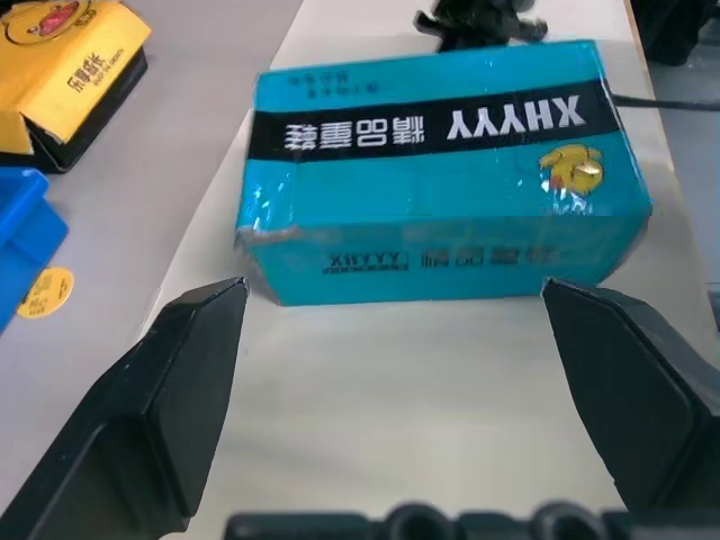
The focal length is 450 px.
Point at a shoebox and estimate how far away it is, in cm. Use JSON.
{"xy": [468, 173], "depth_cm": 23.2}
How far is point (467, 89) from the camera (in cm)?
25.6
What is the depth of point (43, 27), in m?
0.407
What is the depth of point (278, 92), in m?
0.271
